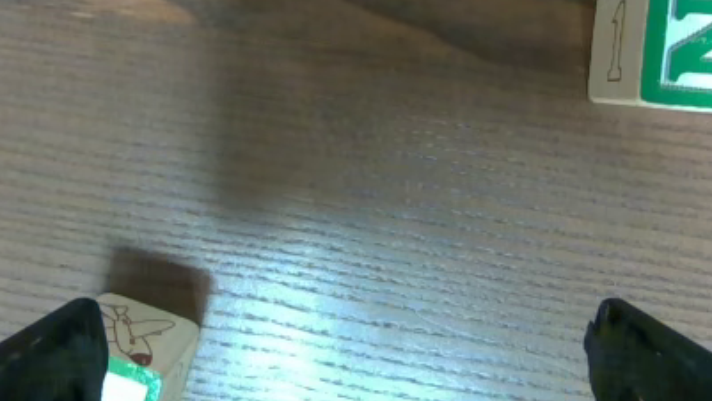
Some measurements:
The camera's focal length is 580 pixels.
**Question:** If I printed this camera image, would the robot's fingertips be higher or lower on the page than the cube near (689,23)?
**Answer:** Lower.

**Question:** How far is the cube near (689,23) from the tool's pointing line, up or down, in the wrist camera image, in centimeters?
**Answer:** 3.9 up

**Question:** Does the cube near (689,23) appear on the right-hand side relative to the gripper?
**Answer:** Yes.

